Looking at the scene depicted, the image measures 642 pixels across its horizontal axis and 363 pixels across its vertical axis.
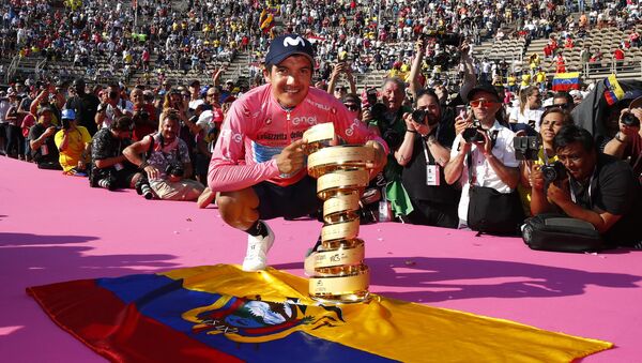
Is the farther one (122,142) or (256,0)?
(256,0)

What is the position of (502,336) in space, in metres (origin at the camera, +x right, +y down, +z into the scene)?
(0.74, 0.63, 2.55)

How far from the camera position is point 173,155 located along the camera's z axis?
788 cm

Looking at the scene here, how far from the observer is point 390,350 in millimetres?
2381

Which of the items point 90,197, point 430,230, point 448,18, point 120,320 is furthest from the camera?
point 448,18

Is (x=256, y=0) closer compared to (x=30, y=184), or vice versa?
(x=30, y=184)

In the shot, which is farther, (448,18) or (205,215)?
(448,18)

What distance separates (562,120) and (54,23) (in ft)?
119

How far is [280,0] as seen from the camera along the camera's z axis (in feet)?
133

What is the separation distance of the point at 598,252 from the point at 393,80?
2.64 m

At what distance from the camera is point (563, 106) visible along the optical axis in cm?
620

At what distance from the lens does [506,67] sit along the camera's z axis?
23.4 metres

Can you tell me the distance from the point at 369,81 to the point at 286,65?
2294 centimetres

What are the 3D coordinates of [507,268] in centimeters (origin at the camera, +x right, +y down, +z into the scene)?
(118, 55, 393)

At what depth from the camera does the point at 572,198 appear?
443 cm

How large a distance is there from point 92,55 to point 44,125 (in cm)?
2371

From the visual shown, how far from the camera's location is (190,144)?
342 inches

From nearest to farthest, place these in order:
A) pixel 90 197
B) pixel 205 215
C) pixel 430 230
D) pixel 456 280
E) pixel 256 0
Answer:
pixel 456 280 < pixel 430 230 < pixel 205 215 < pixel 90 197 < pixel 256 0

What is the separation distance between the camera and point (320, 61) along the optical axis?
101ft

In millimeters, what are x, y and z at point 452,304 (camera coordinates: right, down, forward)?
(660, 620, 3145)

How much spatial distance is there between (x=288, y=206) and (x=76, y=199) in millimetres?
4632

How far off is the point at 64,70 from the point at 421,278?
29314 mm

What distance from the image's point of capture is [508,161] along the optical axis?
4891 mm
